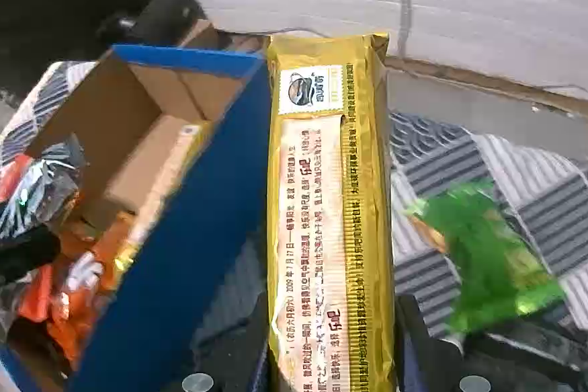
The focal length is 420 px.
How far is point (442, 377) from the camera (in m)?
0.081
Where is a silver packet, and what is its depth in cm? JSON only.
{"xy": [45, 186], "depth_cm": 16.3}
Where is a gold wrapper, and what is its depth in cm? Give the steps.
Location: (330, 273)
Opposite edges: (268, 341), (393, 336)
Apparent size = √((393 - 268)² + (341 - 336)²) = 125 px
Physical size ≈ 3.1 cm
Distance from the camera = focal length · physical size / apparent size = 420 · 3.1 / 125 = 10.4 cm
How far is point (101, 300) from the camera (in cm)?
27.8
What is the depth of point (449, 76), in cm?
90.7
